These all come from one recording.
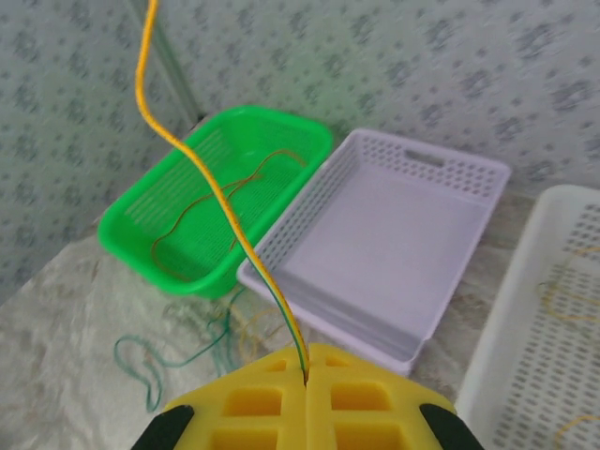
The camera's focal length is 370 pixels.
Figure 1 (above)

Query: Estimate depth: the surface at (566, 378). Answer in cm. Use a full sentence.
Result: From the viewpoint of this photo, the surface at (566, 378) is 40.7cm away.
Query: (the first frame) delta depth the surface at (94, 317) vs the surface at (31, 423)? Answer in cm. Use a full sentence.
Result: The depth gap between the surface at (31, 423) and the farther surface at (94, 317) is 9.1cm.
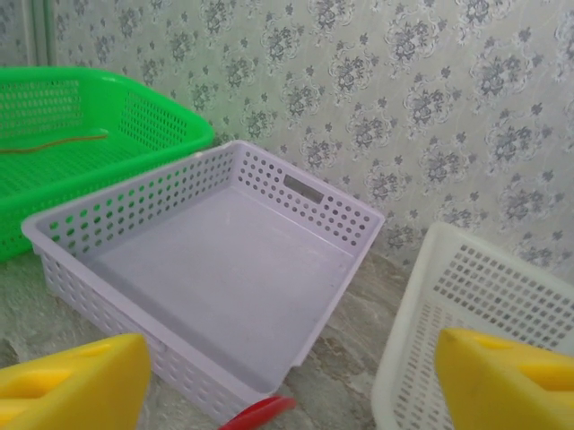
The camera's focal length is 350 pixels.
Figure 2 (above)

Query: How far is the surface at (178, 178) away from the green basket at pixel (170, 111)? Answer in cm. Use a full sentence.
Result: The distance from the surface at (178, 178) to the green basket at pixel (170, 111) is 15.1cm.
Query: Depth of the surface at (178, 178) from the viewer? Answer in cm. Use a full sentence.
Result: From the look of it, the surface at (178, 178) is 45.2cm from the camera.
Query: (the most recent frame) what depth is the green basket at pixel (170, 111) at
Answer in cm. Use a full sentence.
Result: Looking through the camera, the green basket at pixel (170, 111) is about 54.1cm away.
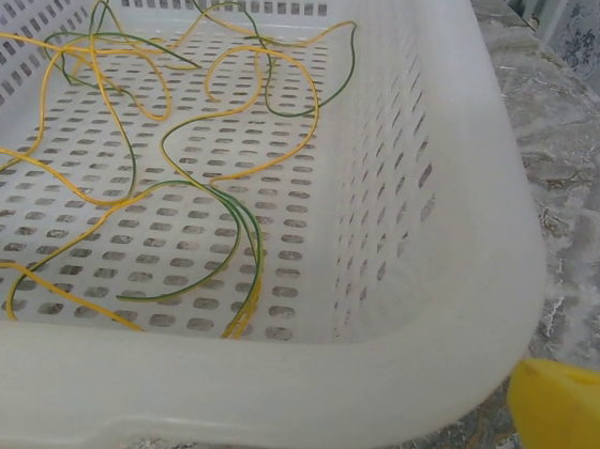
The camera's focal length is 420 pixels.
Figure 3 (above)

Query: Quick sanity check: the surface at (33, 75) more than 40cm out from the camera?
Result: No.
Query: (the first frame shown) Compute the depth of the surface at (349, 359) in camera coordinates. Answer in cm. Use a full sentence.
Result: The surface at (349, 359) has a depth from the camera of 8.2cm.
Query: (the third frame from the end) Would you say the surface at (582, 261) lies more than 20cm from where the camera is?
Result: Yes.
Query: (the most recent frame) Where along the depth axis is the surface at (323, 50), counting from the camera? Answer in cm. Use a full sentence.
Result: Seen from the camera, the surface at (323, 50) lies at a depth of 30.7cm.
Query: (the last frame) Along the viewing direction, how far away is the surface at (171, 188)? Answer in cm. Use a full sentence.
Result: In camera coordinates, the surface at (171, 188) has a depth of 21.7cm.
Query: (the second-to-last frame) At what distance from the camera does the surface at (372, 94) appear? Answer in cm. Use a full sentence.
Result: The estimated depth of the surface at (372, 94) from the camera is 49.2cm.
